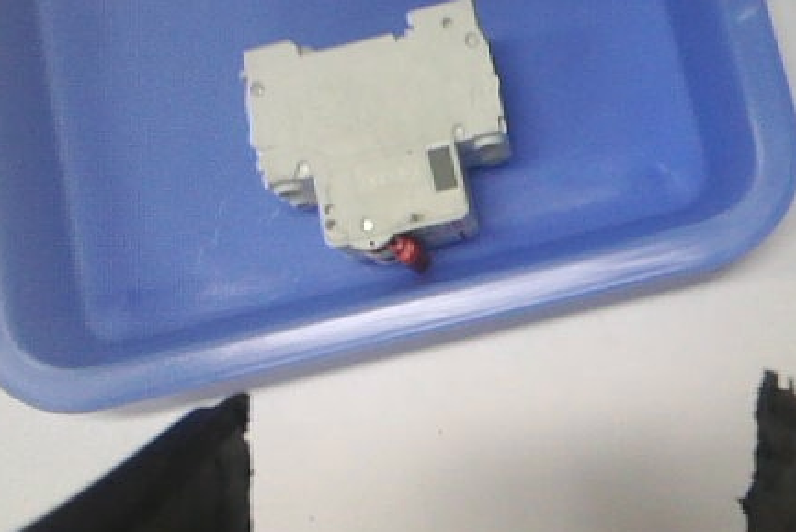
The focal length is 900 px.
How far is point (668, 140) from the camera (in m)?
0.301
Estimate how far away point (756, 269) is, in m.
0.295
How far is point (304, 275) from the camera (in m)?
0.303
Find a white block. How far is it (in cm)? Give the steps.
Position in the image: (375, 127)
Edge pixels: (262, 177), (503, 119)
Apparent size = sqrt((503 - 262)**2 + (177 - 119)**2) = 248 px
Real size ~ 7.5 cm
Depth = focal length * real size / apparent size = 900 * 7.5 / 248 = 27.2 cm
